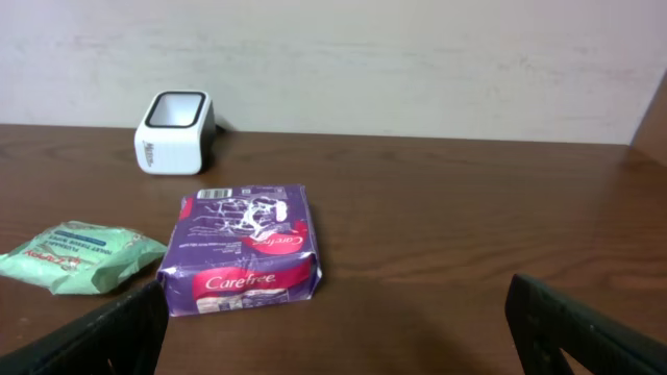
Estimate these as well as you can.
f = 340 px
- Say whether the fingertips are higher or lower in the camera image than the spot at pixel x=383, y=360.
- higher
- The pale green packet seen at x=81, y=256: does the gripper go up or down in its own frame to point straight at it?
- down
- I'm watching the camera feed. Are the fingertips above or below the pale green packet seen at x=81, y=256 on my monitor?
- below
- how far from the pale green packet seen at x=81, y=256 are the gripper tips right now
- 291 millimetres
